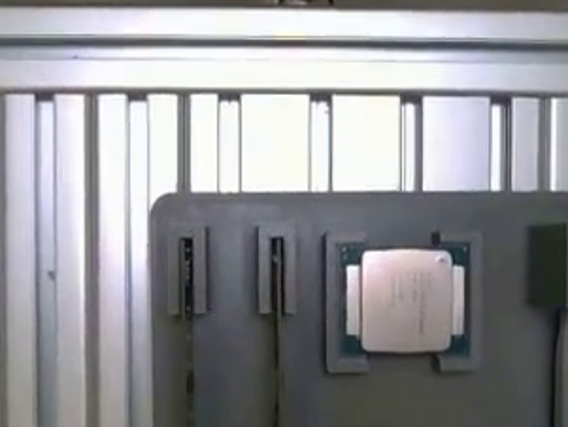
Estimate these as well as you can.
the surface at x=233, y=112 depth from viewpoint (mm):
330
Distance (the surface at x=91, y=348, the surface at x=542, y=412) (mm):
198
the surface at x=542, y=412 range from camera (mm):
320
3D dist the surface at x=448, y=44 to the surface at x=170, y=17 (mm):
122
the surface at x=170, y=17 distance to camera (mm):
326
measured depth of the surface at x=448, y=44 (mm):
337
